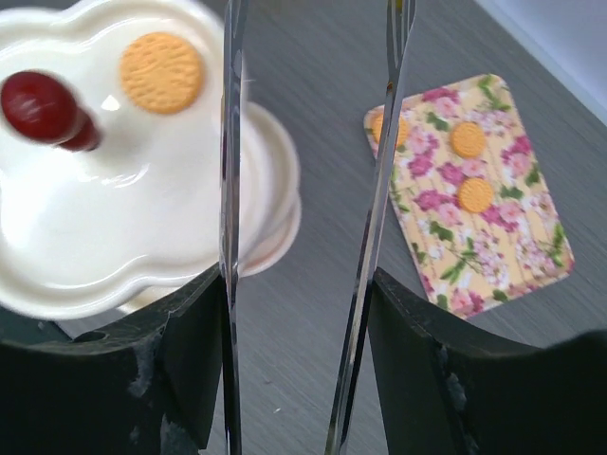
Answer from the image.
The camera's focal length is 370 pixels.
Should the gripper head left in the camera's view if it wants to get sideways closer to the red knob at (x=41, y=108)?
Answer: yes
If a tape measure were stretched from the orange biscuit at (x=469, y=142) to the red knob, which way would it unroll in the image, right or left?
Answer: left
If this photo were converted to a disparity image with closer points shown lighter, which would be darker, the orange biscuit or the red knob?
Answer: the orange biscuit
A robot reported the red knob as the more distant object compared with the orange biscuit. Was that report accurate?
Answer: no
